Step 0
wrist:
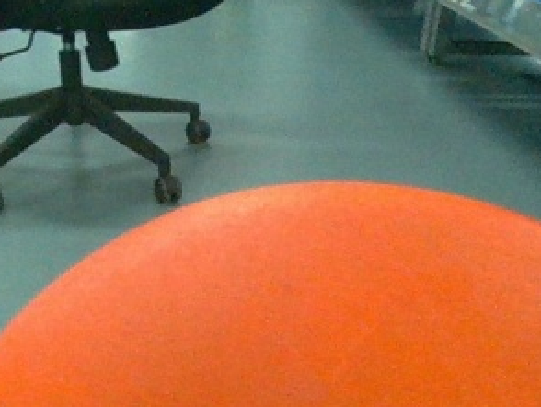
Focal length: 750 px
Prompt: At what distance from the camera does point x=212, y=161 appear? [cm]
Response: 180.6 centimeters.

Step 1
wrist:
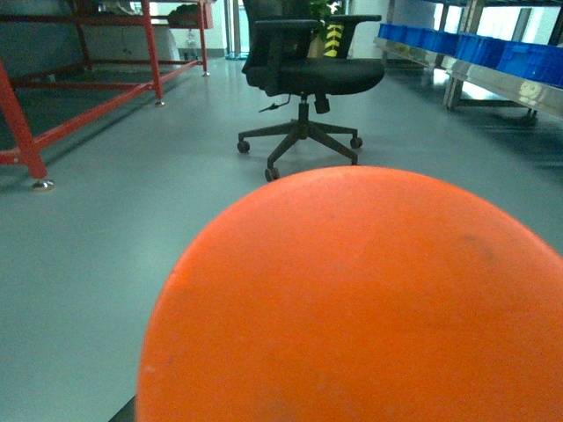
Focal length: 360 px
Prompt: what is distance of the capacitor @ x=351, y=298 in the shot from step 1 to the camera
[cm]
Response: 7.5 centimeters.

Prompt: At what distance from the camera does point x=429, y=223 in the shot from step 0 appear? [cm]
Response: 10.0 centimeters.

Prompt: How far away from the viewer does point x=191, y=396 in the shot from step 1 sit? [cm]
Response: 6.9 centimeters.

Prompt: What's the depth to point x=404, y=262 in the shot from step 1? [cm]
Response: 8.0 centimeters.

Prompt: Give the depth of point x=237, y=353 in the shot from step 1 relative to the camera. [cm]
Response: 7.2 centimeters.

